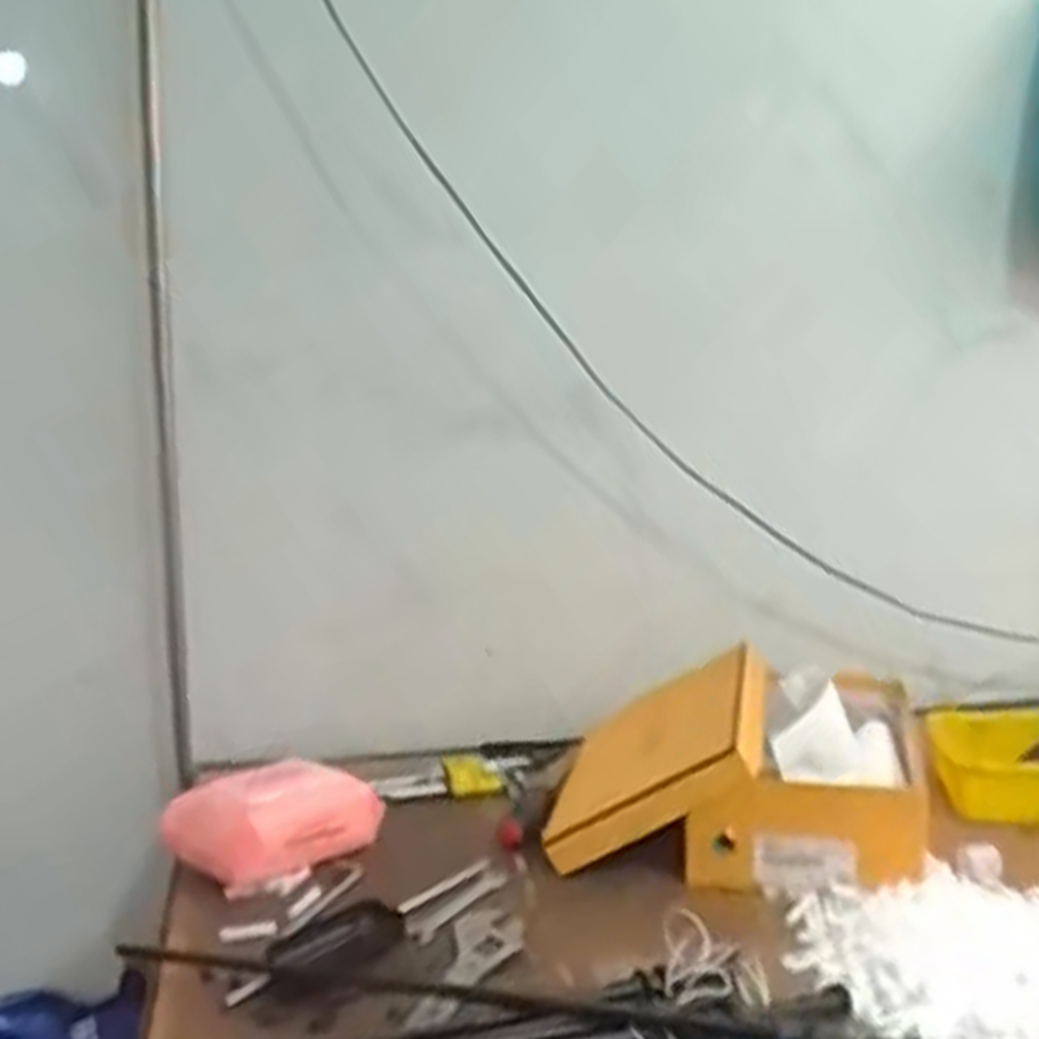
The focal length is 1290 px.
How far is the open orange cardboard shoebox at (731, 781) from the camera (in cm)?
117.0
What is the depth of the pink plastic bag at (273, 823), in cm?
110.8
